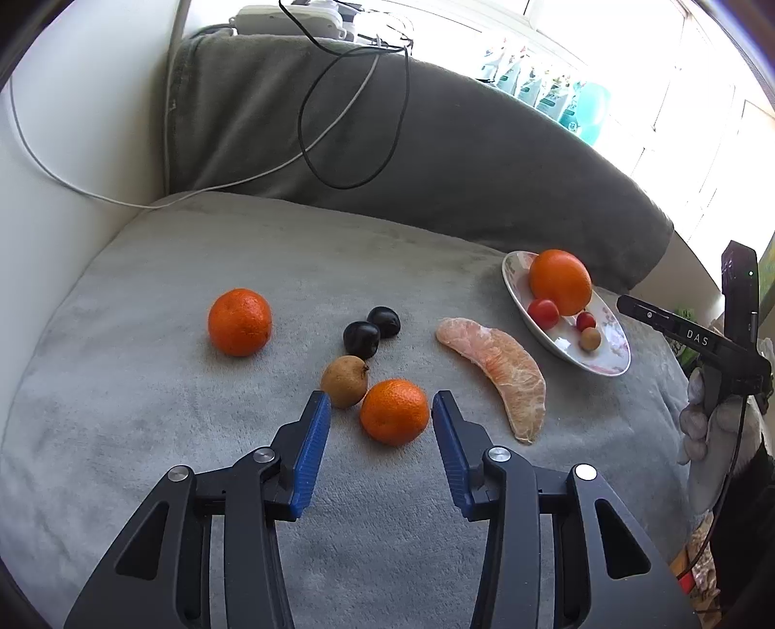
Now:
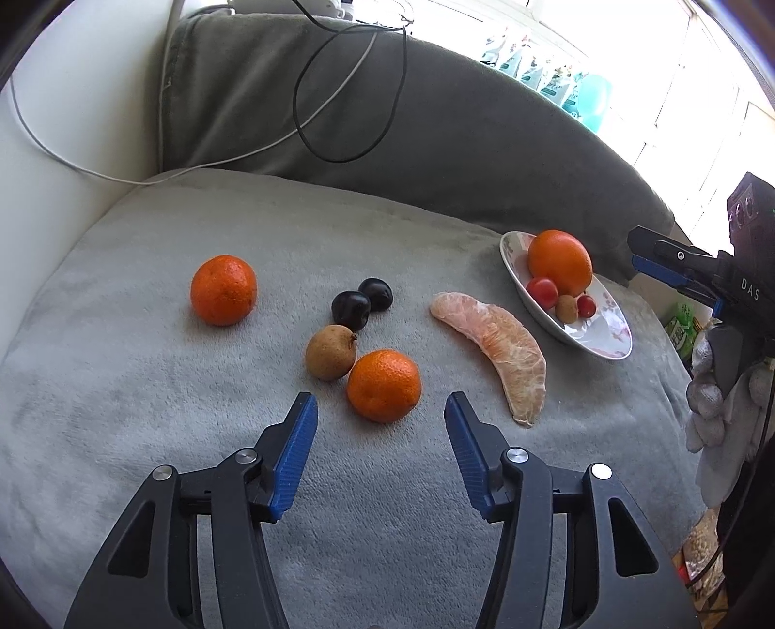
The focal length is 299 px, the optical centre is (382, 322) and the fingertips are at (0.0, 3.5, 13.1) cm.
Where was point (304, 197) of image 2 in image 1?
[310, 221]
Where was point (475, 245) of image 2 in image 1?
[478, 265]
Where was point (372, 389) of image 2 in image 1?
[384, 416]
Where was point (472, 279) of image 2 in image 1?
[475, 301]
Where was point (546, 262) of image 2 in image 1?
[547, 282]
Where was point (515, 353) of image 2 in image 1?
[516, 375]
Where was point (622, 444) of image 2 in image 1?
[619, 456]
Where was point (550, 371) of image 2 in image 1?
[550, 389]
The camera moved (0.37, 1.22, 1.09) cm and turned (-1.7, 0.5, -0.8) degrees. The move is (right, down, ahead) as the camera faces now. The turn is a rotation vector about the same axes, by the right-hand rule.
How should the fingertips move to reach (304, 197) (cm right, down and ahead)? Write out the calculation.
Same point in image 1: (310, 221)
Lens distortion: too large to triangulate
Depth ≈ 26.9 cm
Right of the camera ≈ -7.6 cm
Down from the camera ≈ -12.3 cm
Offset = (right, down, depth) − fingertips = (-7.6, -12.3, 26.9) − (0.0, 3.5, 13.1) = (-7.6, -15.8, 13.8) cm
Between the fingers? no
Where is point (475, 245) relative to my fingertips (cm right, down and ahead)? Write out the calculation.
Same point in image 1: (478, 265)
Lens distortion: too large to triangulate
Depth ≈ 29.8 cm
Right of the camera ≈ 9.9 cm
Down from the camera ≈ -8.2 cm
Offset = (right, down, depth) − fingertips = (9.9, -8.2, 29.8) − (0.0, 3.5, 13.1) = (9.9, -11.7, 16.7) cm
Between the fingers? no
